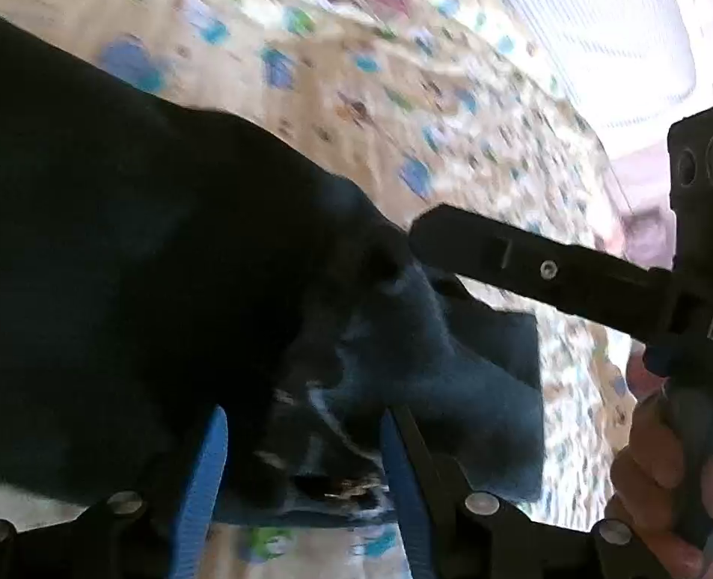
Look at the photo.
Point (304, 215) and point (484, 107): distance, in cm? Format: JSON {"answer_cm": 33.0}
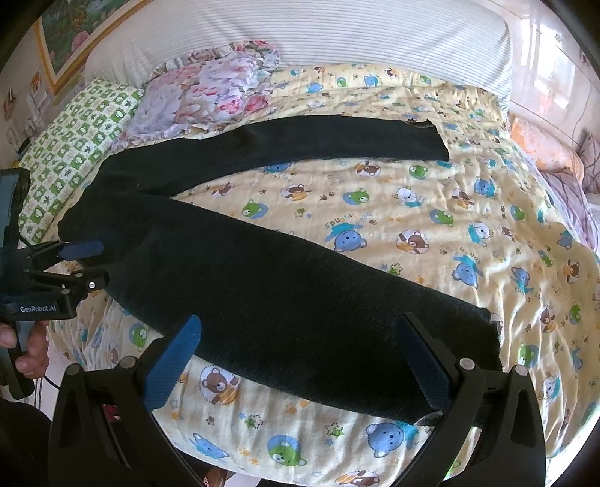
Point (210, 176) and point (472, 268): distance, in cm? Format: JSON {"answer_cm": 32.0}
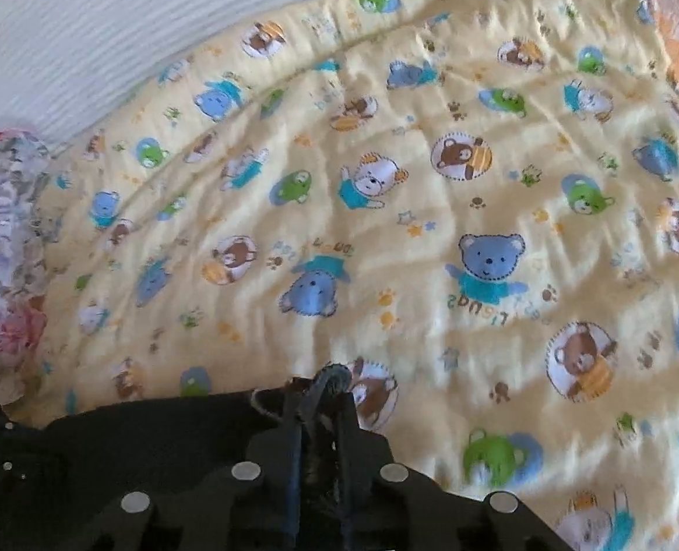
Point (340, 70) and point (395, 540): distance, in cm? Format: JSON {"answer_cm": 24.7}
